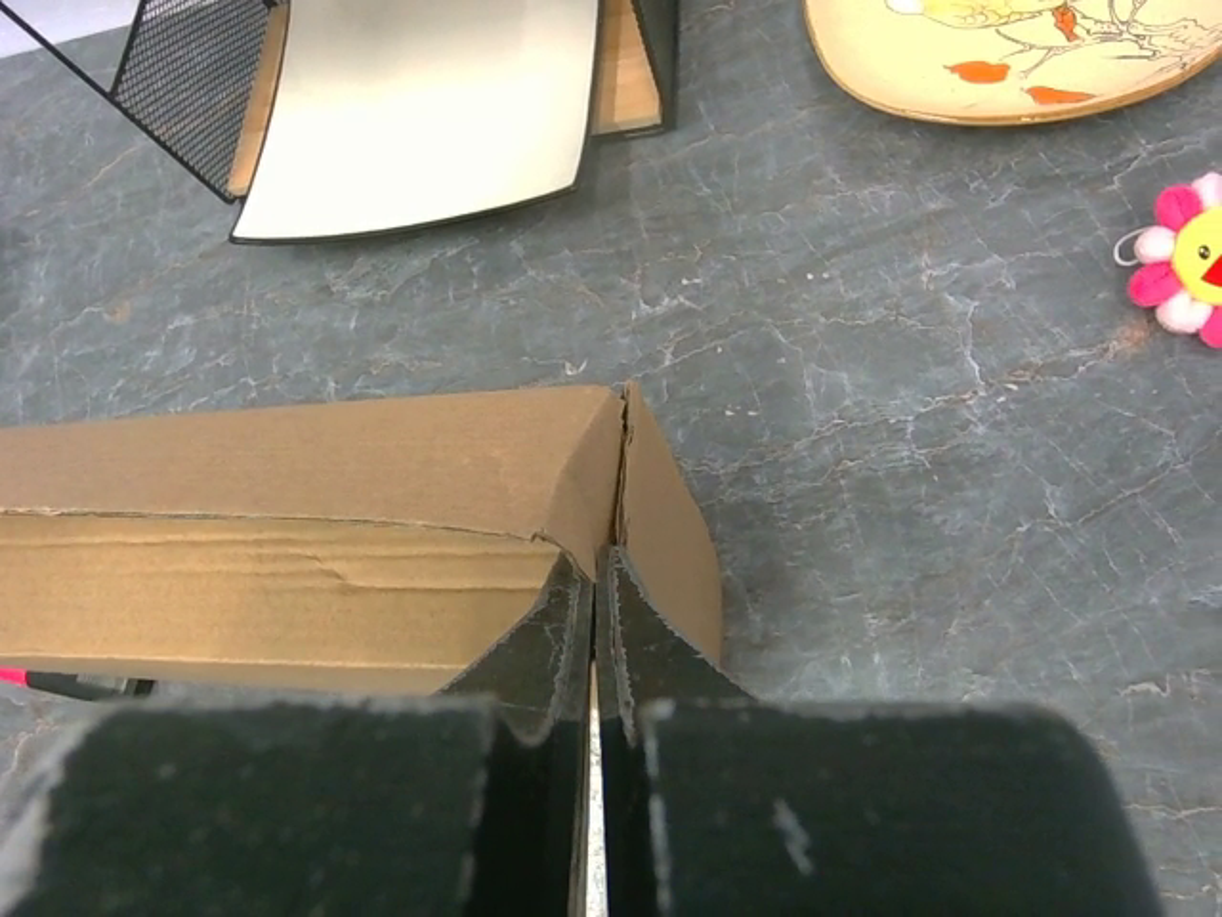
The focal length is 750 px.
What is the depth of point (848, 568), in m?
0.311
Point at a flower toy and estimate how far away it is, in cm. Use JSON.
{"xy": [1177, 281], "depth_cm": 29.1}
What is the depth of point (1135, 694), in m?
0.269
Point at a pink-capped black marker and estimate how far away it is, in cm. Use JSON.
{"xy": [69, 686], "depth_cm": 39.2}
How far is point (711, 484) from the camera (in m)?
0.339
